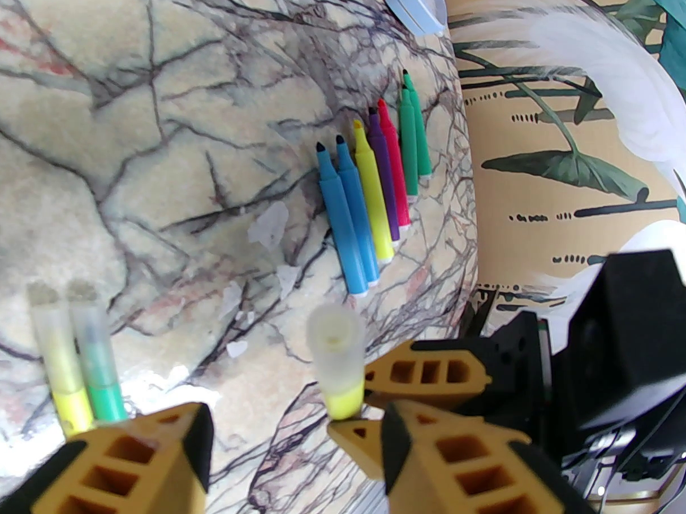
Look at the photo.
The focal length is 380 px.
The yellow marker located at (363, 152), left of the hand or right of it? right
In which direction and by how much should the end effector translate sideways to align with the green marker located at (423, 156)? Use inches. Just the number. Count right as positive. +5.9
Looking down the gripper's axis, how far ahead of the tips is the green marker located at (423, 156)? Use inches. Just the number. 12.0
